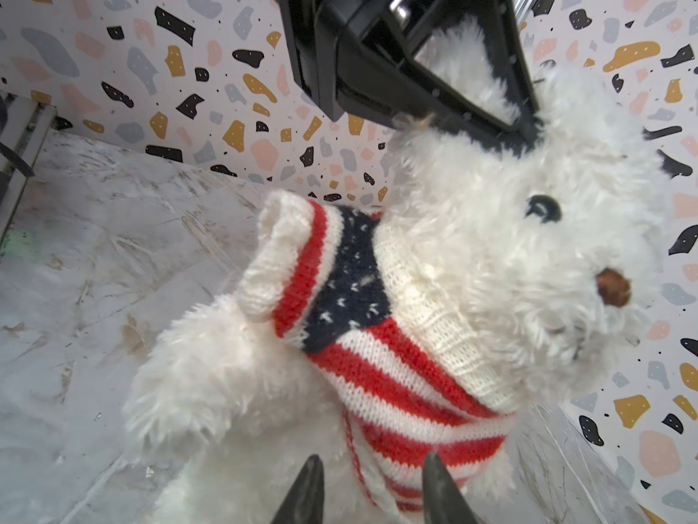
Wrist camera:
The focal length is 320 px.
What is the current distance between the fingertips and the knitted sweater seen at (x=369, y=324)?
[1] 27 mm
[2] 41 mm
Answer: 2
